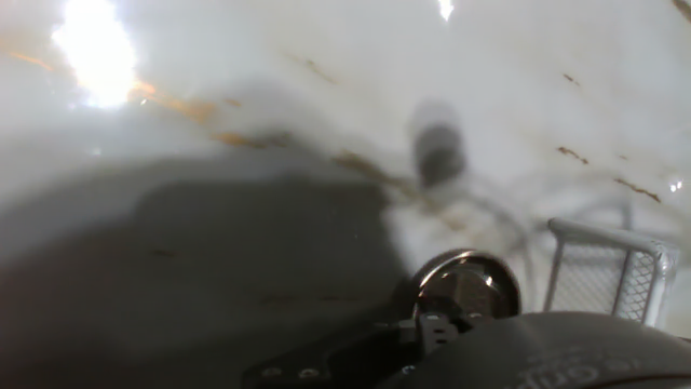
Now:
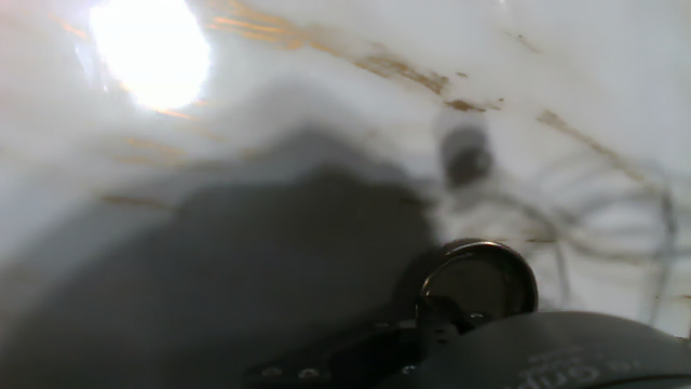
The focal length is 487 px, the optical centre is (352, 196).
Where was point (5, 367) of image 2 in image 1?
out of view
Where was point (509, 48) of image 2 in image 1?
[295, 75]
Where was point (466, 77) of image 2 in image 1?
[239, 106]
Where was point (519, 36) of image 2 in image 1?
[309, 62]
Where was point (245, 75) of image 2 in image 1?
out of view
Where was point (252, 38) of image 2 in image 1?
out of view
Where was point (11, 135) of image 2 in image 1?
out of view
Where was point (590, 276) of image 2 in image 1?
hidden
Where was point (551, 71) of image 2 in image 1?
[350, 106]
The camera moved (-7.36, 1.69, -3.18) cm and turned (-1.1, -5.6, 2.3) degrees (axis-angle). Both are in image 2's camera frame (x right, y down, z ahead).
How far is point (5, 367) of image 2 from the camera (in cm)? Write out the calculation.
Same point in image 1: out of view, so can't triangulate
Depth by eye ≈ 17.3 cm
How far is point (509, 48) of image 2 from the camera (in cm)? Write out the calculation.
Same point in image 1: (295, 75)
Lens distortion: small
With the camera's turn undone = (295, 75) rotated by (1.1, 5.6, -2.3) degrees = (338, 67)
Parallax in x = 338 - 509 = -171 px
Pixels from centre = 338 - 352 = -14 px
Depth = (focal length × move right - pixels from centre × move ahead) / parallax = (487 × (-7.36) - (-14) × (-3.18)) / (-171) = (-3584.32 - 44.52) / (-171) = -3628.84 / (-171) = 21.2 cm
